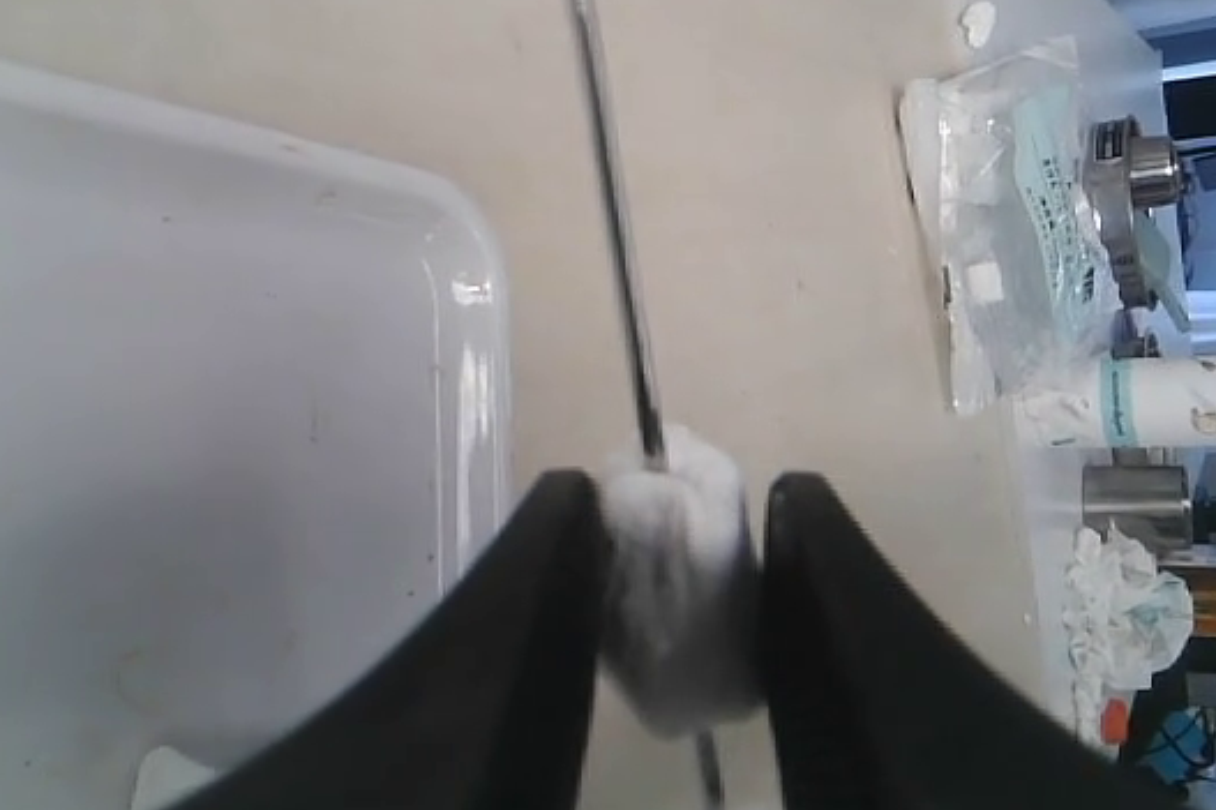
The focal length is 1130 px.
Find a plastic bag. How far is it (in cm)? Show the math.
Position in the image: (1032, 294)
Opposite edges: (1011, 56), (1038, 387)
Size in the image = sqrt((1038 - 1011)^2 + (387 - 56)^2) = 332 px
True size: about 22.1 cm
Depth = focal length * true size / size in the image = 1130 * 22.1 / 332 = 75.2 cm
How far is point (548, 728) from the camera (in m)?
0.088
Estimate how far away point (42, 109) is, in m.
0.194
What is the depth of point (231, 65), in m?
0.241
